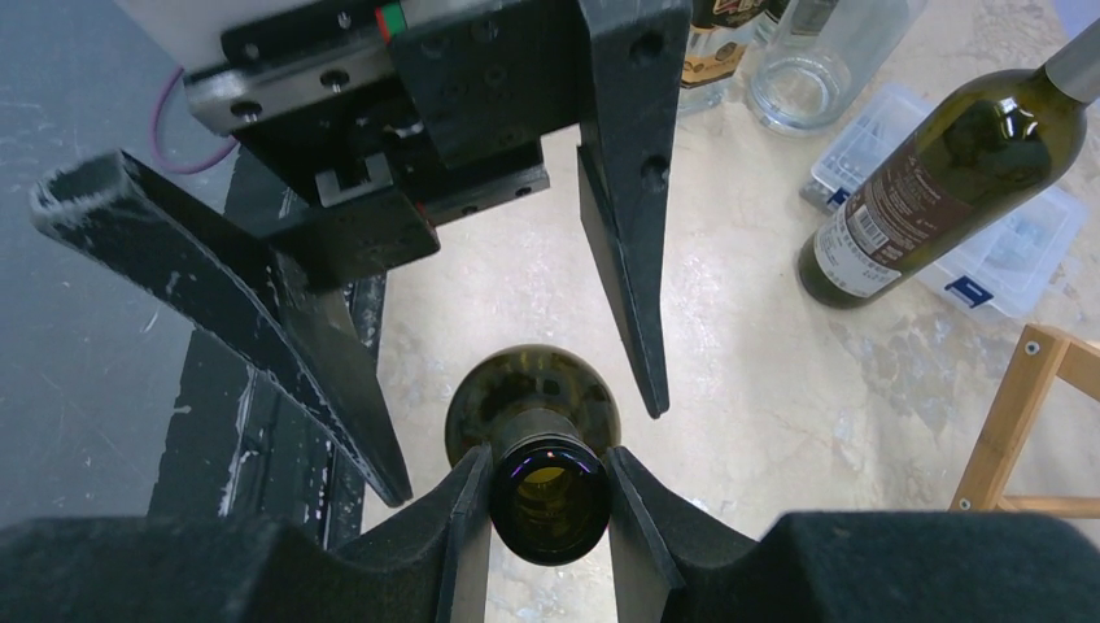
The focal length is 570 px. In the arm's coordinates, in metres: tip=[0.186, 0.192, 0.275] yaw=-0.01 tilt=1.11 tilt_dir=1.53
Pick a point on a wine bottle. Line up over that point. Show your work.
Wine bottle: pixel (995, 143)
Going straight down, the gripper lands at: (523, 509)
Error right in the image ≈ 0.242 m
Error up in the image ≈ 0.173 m
Image right, in the arm's axes = (cos(yaw), sin(yaw)) = (cos(-0.01), sin(-0.01)) = (1.000, -0.010)
Image up, in the arm's axes = (-sin(yaw), cos(yaw)) = (0.010, 1.000)
Move = error right × image right + error up × image up = 0.242 × (1.000, -0.010) + 0.173 × (0.010, 1.000) = (0.244, 0.171) m
Target = tip + move = (0.186, 0.192) + (0.244, 0.171) = (0.430, 0.363) m
Distance to move = √(0.244² + 0.171²) = 0.298 m
Lined up before the move (within 0.02 m)? 0.298 ≥ 0.02, so no
